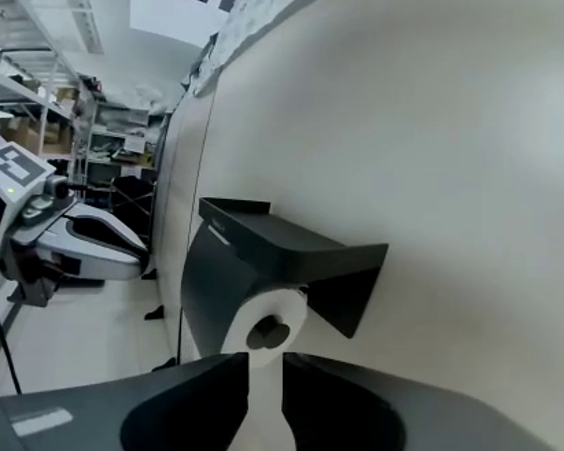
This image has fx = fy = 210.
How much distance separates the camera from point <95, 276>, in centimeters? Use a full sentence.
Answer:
Point <95, 276> lies at roughly 13.1 centimeters from the camera.
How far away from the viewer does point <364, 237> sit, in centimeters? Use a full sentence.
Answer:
Relative to the camera, point <364, 237> sits at a depth of 18.0 centimeters.
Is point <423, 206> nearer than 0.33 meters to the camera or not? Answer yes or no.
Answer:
yes
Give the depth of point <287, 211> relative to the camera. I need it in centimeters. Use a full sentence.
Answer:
The estimated depth of point <287, 211> from the camera is 26.9 centimeters.
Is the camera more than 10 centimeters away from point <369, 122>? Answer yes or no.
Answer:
yes
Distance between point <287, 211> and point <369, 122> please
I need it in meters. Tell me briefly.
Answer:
Straight-line distance, point <287, 211> to point <369, 122>: 0.140 meters.
